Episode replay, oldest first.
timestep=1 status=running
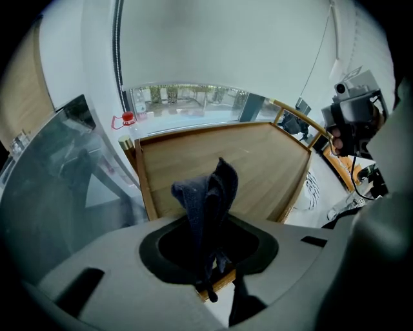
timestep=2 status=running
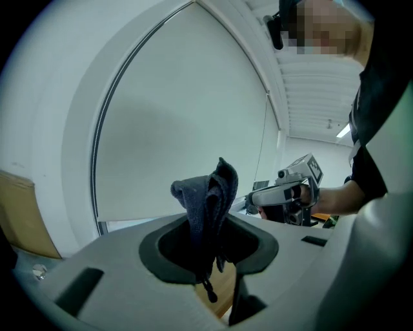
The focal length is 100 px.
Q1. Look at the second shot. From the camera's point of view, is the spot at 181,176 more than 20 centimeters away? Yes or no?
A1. Yes.

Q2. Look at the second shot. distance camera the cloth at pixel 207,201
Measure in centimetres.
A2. 8.7 centimeters.

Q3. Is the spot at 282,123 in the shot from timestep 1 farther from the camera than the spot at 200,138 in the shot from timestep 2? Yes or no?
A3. Yes.

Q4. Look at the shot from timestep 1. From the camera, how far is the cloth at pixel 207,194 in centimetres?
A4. 8.6 centimeters.

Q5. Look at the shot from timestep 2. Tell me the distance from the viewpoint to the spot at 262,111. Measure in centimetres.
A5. 133.2 centimeters.

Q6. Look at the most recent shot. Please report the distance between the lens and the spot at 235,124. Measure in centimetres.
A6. 85.3 centimeters.

